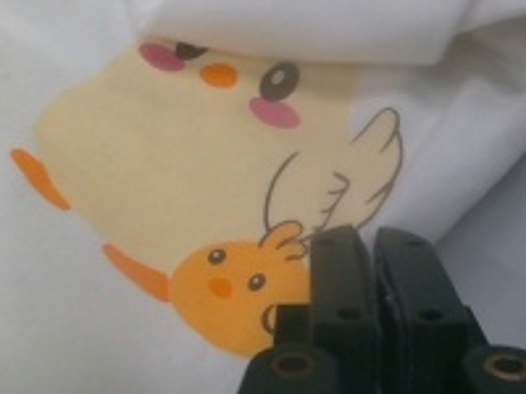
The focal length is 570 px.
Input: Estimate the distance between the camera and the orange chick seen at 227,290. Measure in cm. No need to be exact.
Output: That's 10cm.
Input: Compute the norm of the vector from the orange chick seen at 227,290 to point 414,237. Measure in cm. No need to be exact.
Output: It comes to 3cm.
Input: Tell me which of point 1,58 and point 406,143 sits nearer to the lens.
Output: That's point 406,143.
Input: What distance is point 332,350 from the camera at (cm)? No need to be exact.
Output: It's about 7cm away.
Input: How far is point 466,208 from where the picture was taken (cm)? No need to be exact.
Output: The camera is 11cm from point 466,208.
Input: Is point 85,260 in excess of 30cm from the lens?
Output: No
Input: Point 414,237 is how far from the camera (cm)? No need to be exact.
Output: 10cm or so.
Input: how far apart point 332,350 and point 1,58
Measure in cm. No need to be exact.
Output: ~13cm
